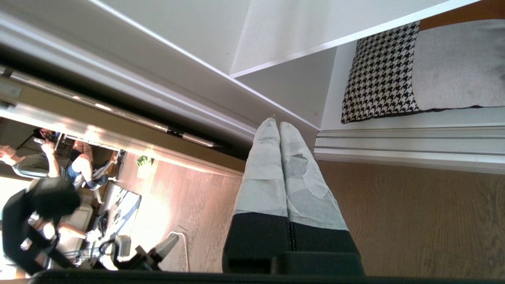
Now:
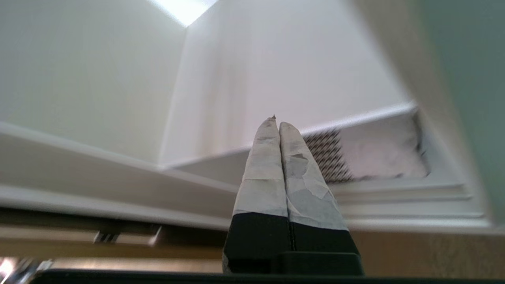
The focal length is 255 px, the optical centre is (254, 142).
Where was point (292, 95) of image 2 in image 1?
out of view
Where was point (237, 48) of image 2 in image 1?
out of view
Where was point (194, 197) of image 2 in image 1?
[255, 109]
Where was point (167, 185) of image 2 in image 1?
[233, 92]
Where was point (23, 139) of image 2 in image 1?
[128, 22]
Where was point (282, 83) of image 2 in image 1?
out of view
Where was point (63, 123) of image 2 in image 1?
[157, 14]
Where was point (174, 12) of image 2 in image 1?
out of view
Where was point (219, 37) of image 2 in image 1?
out of view
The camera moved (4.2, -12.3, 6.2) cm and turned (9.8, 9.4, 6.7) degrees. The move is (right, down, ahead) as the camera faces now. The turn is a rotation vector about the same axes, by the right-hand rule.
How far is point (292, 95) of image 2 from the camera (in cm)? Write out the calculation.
In image 1: out of view, so can't triangulate
Depth ~ 40.7 cm
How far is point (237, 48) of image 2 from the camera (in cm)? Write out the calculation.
In image 1: out of view, so can't triangulate
Depth ~ 56.5 cm
